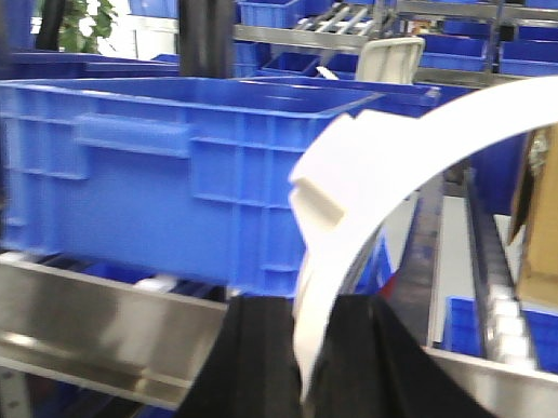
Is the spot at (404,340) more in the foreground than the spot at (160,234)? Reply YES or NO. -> YES
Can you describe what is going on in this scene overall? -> A black gripper is at the bottom of the view, with a curved white piece rising from it and sweeping to the right. Behind it are a big blue plastic container and silver metal rails. More blue items and some greenery can be seen in the background.
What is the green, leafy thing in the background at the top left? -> A plant
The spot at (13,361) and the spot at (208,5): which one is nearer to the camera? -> The spot at (13,361)
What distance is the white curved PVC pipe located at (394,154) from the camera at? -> 4.3 inches
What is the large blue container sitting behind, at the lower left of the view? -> A silver metal rail
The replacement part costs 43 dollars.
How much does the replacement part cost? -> 43 dollars
